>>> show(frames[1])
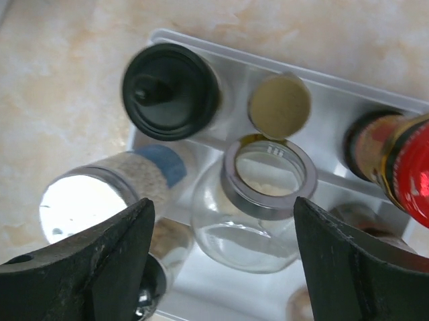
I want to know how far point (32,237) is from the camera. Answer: 363 mm
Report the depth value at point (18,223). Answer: 362 mm
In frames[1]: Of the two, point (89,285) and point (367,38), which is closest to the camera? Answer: Point (89,285)
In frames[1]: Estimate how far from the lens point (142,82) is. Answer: 149 mm
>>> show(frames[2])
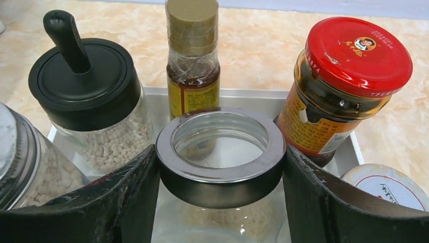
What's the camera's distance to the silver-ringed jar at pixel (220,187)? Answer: 110 mm
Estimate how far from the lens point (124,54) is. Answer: 178 mm
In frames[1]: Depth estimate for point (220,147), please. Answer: 300 mm
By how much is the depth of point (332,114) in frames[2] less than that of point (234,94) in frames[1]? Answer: 121 mm
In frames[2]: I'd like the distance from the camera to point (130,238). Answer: 93 mm
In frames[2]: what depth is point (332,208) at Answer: 73 mm
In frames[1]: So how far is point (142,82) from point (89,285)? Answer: 101 mm
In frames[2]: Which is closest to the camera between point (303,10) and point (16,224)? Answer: Point (16,224)
